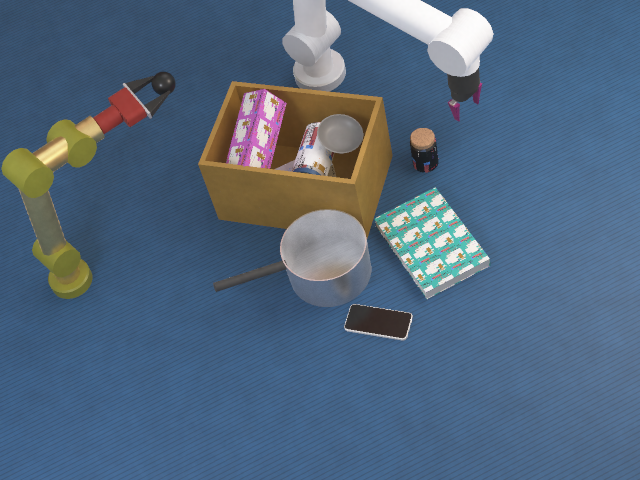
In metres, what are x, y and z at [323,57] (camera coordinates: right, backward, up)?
(0.009, -3.222, 0.469)

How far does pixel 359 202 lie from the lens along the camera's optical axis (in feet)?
9.439

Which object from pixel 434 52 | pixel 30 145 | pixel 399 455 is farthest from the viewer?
pixel 30 145

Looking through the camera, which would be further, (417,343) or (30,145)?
(30,145)

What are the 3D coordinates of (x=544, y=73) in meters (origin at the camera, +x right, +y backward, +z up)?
(0.574, -3.206, 0.425)

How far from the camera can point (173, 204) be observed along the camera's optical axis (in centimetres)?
314.7

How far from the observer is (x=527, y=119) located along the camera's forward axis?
3.128 metres

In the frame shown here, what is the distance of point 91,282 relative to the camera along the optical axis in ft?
9.976

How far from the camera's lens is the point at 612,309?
109.50 inches

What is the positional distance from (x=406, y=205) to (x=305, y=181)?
0.281 m

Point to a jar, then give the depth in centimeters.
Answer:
(424,150), 300.9 centimeters

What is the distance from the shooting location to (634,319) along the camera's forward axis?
9.050ft

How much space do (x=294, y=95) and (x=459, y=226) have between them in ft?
1.660

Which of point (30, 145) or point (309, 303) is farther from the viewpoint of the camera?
point (30, 145)

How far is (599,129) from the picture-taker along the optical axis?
3.075 m

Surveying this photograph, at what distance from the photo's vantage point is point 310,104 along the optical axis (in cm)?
302.7

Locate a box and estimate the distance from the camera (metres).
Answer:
(256, 130), 2.928 metres

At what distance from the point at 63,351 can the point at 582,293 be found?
120.6 centimetres

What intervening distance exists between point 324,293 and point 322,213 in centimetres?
19.9
